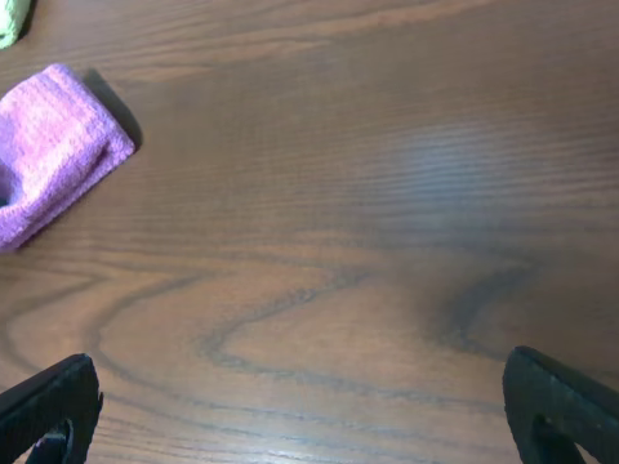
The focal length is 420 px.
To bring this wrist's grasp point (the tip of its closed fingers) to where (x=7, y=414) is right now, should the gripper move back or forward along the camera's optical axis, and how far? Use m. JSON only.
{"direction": "back", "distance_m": 0.029}

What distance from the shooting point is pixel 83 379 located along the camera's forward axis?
0.289 feet

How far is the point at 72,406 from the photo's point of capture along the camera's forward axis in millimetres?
84

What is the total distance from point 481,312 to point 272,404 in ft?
0.393

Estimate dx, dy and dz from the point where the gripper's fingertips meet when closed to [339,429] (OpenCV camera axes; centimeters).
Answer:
(2.0, 6.6, 11.8)

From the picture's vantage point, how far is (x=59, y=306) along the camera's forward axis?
302mm

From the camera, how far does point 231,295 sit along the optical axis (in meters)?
0.260

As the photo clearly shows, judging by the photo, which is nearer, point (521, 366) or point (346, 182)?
point (521, 366)

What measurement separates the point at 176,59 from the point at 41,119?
4.82 inches

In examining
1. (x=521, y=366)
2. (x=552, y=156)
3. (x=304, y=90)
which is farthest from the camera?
(x=304, y=90)

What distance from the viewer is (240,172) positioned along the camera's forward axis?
29.3 centimetres

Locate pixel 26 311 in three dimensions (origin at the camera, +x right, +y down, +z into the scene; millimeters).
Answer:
(-218, 61, 310)

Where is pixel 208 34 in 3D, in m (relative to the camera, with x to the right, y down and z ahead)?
(-0.089, -0.174, 0.361)

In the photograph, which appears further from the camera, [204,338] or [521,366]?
[204,338]

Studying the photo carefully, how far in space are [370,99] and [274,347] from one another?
0.561 feet

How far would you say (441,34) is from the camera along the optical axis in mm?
282

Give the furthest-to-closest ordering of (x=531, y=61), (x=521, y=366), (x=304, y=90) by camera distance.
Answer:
(x=304, y=90), (x=531, y=61), (x=521, y=366)

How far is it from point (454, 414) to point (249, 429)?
4.21 inches

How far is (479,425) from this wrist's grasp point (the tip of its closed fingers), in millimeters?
141

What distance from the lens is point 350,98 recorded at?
0.287 metres

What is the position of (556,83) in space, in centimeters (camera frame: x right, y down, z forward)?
(14.2, -8.6, 24.5)

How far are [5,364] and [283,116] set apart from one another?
0.274 m

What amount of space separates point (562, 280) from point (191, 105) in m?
0.283

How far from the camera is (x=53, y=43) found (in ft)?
1.453

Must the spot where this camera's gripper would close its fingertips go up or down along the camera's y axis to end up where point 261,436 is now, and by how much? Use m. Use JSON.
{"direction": "down", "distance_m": 0.075}

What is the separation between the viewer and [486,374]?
0.663 feet

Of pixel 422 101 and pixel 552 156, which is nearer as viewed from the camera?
pixel 552 156
